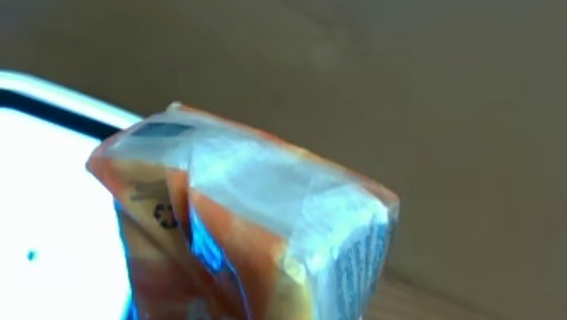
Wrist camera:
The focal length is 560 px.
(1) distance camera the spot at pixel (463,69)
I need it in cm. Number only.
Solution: 22.0
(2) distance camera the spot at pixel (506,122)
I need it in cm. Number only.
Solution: 23.5
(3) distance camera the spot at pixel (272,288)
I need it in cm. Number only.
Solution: 7.6
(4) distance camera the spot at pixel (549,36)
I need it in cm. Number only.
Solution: 20.2
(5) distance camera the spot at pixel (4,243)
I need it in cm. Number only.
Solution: 15.9
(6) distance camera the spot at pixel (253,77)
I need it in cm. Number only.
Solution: 24.7
